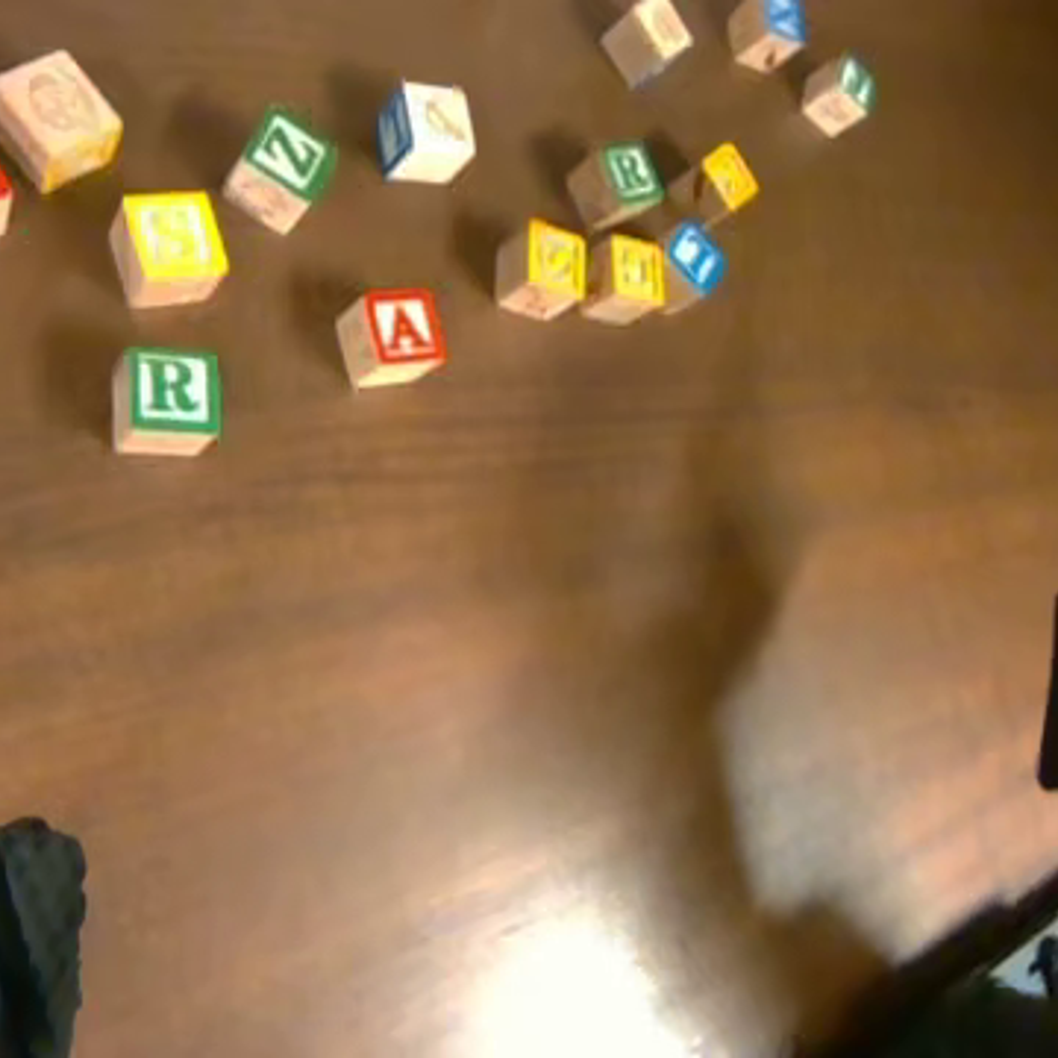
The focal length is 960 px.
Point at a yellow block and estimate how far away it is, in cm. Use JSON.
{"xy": [171, 218], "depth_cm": 34.5}
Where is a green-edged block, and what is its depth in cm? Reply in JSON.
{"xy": [289, 151], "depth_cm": 37.6}
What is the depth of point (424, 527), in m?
0.413
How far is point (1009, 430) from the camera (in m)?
0.690
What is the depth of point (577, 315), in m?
0.481
